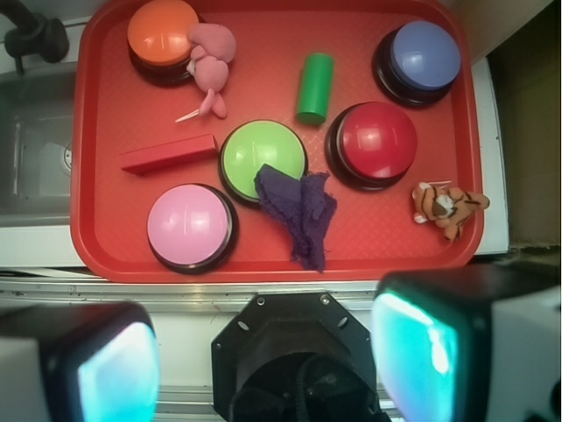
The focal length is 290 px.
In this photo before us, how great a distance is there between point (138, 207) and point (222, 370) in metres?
0.17

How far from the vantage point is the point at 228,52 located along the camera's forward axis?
10.75 inches

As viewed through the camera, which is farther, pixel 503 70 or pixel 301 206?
pixel 503 70

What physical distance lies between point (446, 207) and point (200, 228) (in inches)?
8.91

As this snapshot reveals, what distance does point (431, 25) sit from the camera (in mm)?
273

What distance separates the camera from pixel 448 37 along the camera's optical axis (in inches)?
10.82

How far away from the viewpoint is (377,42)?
302 millimetres

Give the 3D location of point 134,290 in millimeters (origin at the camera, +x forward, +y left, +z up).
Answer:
(288, 134, -76)

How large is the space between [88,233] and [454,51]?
0.41m

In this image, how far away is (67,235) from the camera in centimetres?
29.3

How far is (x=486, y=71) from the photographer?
31.7 centimetres

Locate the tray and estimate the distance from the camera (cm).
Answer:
(97, 176), 29.0 cm

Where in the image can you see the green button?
[262,158]

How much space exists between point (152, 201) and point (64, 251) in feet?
0.36

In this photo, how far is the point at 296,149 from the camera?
0.26 metres

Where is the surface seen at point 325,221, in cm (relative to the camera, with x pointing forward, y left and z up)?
(26.3, -5.3, -0.5)

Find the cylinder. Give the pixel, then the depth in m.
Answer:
(315, 87), 0.271 m

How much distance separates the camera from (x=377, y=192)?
294mm
